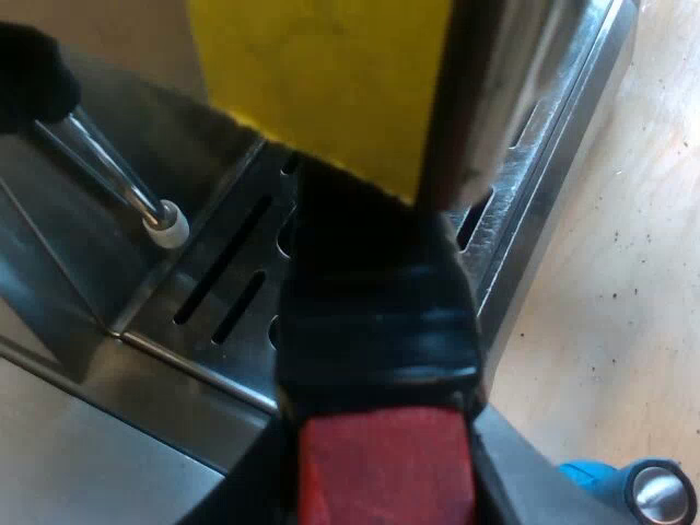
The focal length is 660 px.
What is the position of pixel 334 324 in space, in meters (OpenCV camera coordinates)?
(-0.003, 0.006, 0.084)

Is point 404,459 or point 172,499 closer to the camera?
point 404,459

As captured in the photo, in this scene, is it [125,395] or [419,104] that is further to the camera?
[125,395]

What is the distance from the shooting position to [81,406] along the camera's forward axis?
0.23 metres

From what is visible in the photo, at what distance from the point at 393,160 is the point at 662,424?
0.27m

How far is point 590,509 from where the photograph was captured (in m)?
0.07

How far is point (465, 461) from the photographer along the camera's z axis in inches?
3.21

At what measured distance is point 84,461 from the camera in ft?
0.73

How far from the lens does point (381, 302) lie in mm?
86

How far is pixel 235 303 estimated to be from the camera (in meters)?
0.25

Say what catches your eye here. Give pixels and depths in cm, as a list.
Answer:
- drip tray (235,284): 25.1 cm
- yellow tape strip (328,77): 6.3 cm
- wooden table (623,273): 33.2 cm
- blue tamper (640,492): 21.2 cm

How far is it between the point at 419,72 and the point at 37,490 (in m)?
0.21

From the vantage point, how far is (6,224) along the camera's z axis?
175 millimetres

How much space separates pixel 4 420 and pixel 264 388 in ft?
0.29

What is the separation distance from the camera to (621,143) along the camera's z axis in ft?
1.23

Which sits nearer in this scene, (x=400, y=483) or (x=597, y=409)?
(x=400, y=483)

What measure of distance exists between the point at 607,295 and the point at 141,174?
0.737 feet

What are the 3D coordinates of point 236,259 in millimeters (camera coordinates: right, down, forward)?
(-47, -8, 256)
